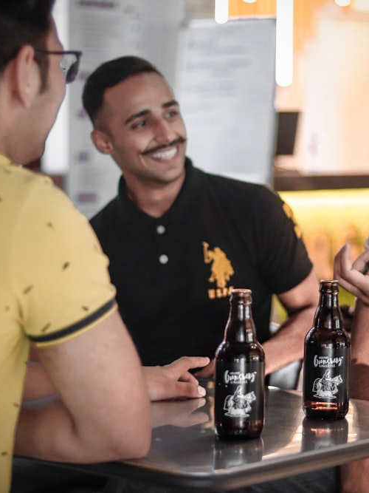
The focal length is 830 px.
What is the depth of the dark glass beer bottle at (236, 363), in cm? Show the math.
Edge pixels: (239, 288), (239, 440)
True span ≈ 26.1 cm
Span in pixels = 440 - 288 = 152 px
Depth = focal length × true span / span in pixels = 830 × 26.1 / 152 = 142.5 cm
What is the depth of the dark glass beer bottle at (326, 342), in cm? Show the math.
Edge pixels: (329, 280), (325, 420)
True span ≈ 27.5 cm
Span in pixels = √((329 - 325)² + (420 - 280)²) = 140 px
Depth = focal length × true span / span in pixels = 830 × 27.5 / 140 = 163.0 cm
